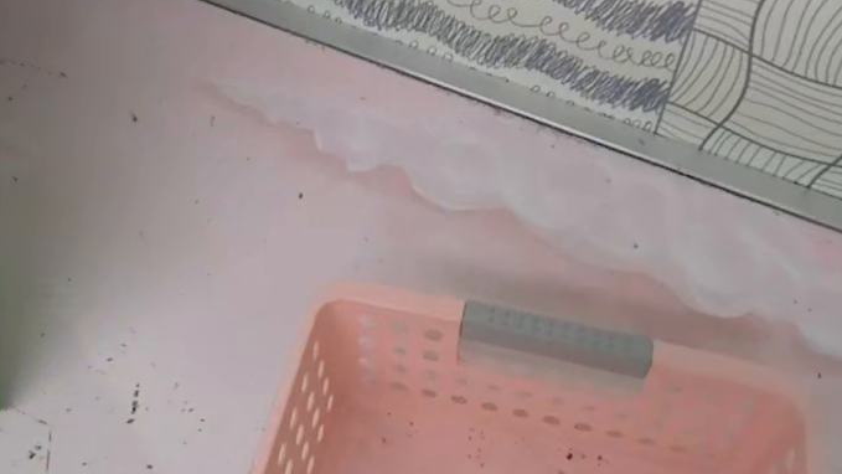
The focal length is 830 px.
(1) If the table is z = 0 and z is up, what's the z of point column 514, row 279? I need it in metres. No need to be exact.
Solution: 0.00
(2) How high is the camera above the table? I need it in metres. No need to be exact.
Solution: 0.39
